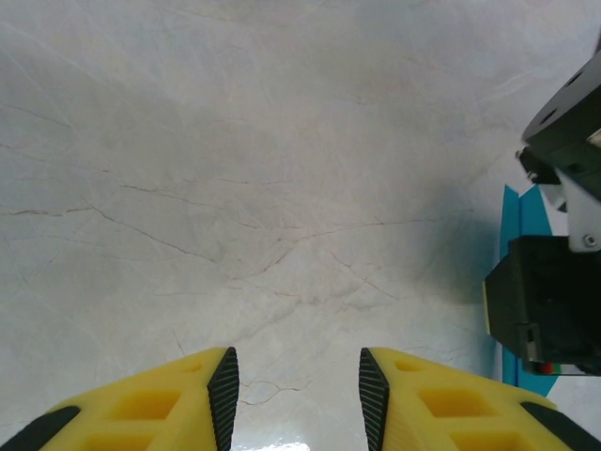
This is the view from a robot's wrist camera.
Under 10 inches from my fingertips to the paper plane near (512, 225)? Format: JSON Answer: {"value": true}
